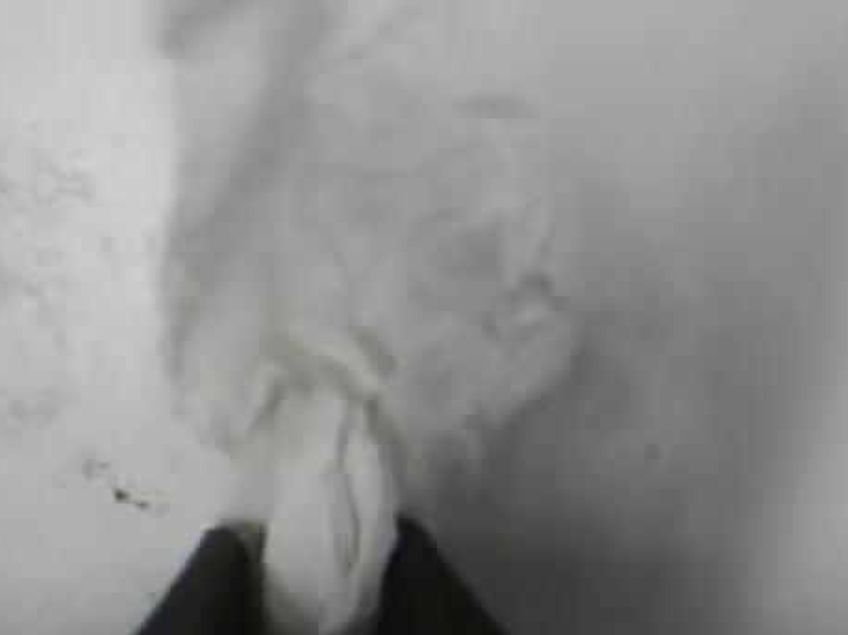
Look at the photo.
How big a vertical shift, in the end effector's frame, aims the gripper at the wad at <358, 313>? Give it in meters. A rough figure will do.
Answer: Up by 0.04 meters.
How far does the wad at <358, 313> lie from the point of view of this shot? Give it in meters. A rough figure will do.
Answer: 0.10 meters.
